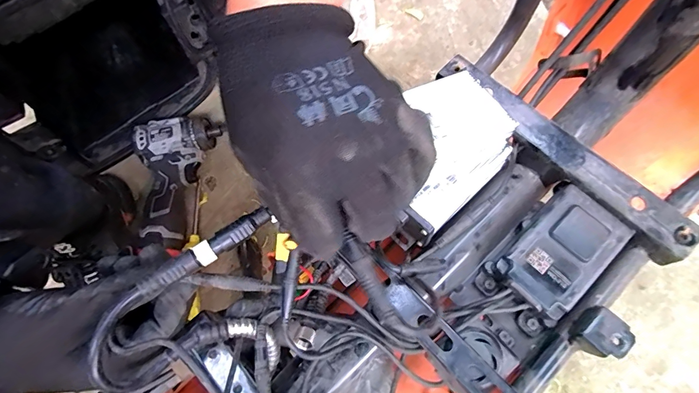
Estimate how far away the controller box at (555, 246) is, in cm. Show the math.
Opposite edges: (601, 205), (523, 298)
Actual size ≈ 9.2 cm
Apparent size = √((601 − 523)² + (298 − 205)²) = 121 px
Focal length ≈ 380 px
Distance from the camera = focal length × actual size ÷ apparent size = 380 × 9.2 ÷ 121 = 28.9 cm
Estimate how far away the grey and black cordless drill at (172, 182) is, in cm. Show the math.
Opposite edges: (180, 116), (179, 250)
Actual size ≈ 18.9 cm
Apparent size = √((180 − 179)² + (250 − 116)²) = 134 px
Distance from the camera = focal length × actual size ÷ apparent size = 380 × 18.9 ÷ 134 = 53.6 cm
